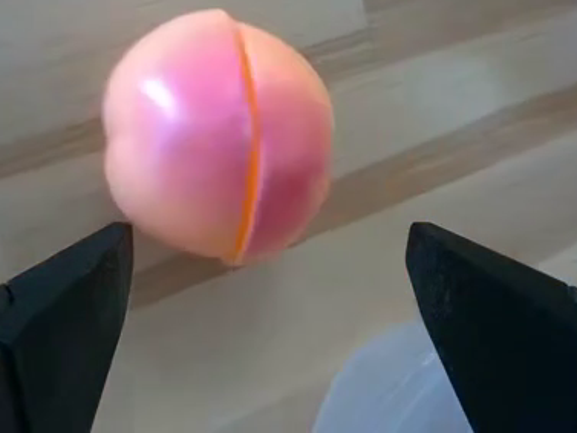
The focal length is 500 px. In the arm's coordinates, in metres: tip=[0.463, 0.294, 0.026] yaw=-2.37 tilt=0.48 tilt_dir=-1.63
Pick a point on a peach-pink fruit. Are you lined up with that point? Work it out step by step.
Peach-pink fruit: pixel (218, 104)
Going straight down, the gripper lands at: (232, 227)
Offset right in the image ≈ -0.015 m
Offset up in the image ≈ 0.032 m
Image right, in the arm's axes = (cos(yaw), sin(yaw)) = (cos(-2.37), sin(-2.37)) = (-0.717, -0.697)
Image up, in the arm's axes = (-sin(yaw), cos(yaw)) = (0.697, -0.717)
Move = offset right * image right + offset up * image up = -0.015 * (-0.717, -0.697) + 0.032 * (0.697, -0.717) = (0.033, -0.012) m
Target = tip + move = (0.463, 0.294) + (0.033, -0.012) = (0.496, 0.282) m
Distance to move = sqrt(0.033^2 + (-0.012)^2) = 0.035 m
Lined up (within 0.02 m)? 0.035 >= 0.02, so no
